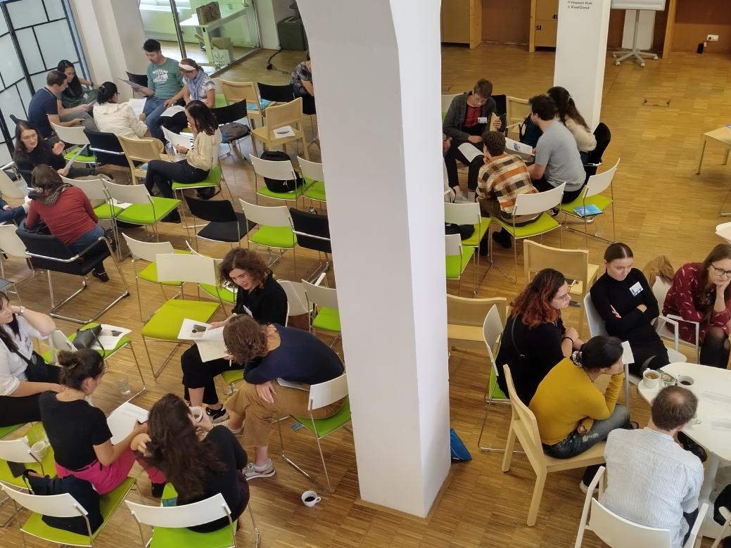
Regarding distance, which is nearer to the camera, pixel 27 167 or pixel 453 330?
pixel 453 330

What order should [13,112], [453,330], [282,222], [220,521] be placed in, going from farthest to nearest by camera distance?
1. [13,112]
2. [282,222]
3. [453,330]
4. [220,521]

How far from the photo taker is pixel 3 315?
464 centimetres

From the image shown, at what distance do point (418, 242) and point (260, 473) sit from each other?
2.19 metres

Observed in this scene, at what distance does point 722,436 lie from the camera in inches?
147

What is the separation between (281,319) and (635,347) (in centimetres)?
244

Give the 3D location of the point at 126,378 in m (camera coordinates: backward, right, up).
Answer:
(-5.82, -1.92, -0.84)

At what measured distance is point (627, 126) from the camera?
9.33 m

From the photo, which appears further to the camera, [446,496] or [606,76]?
[606,76]

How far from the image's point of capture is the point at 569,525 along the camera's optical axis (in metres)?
4.23

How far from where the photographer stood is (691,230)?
7038 millimetres

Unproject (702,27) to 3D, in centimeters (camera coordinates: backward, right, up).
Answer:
(-1140, 540, 394)

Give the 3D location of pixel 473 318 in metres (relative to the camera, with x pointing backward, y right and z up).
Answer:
(-5.15, 0.78, -0.32)

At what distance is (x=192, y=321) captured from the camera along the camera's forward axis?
198 inches

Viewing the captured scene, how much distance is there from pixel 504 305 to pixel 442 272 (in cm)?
130

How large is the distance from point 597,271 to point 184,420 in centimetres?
375

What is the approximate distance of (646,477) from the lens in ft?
10.9

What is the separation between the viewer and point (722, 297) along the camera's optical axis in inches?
184

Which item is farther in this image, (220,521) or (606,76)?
(606,76)

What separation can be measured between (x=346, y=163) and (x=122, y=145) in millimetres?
5358

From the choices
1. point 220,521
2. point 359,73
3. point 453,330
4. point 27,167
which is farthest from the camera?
point 27,167

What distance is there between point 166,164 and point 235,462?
439 cm

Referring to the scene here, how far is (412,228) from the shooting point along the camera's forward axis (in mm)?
3391
